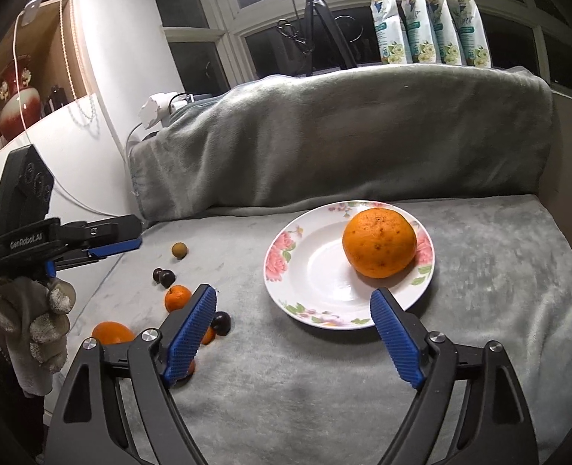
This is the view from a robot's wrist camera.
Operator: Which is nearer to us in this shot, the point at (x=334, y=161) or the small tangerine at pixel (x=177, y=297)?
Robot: the small tangerine at pixel (x=177, y=297)
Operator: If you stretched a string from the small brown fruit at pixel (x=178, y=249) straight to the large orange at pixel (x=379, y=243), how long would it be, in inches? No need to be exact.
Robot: 12 inches
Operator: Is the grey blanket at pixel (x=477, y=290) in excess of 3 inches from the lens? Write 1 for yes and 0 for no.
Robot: 1
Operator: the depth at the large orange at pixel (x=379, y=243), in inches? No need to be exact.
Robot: 7 inches
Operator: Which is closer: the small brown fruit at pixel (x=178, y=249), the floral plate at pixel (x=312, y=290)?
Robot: the floral plate
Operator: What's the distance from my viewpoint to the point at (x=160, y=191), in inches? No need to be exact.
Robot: 18 inches
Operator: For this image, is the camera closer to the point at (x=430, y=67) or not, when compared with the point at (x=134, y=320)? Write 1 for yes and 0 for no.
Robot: 1
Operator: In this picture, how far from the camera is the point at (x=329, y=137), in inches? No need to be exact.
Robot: 11 inches
